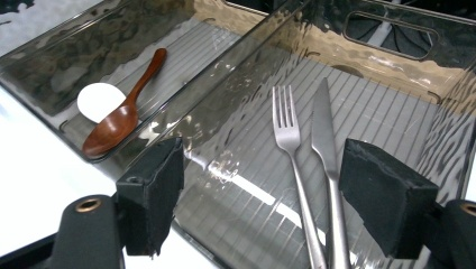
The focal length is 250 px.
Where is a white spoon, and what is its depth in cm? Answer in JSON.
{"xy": [98, 101], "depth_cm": 25.5}
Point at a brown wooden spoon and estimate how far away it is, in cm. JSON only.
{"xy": [120, 114], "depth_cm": 22.9}
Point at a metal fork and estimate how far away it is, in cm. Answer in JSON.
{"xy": [289, 140], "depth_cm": 22.9}
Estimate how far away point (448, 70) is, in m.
0.228
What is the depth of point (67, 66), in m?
0.258
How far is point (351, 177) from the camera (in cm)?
9.1
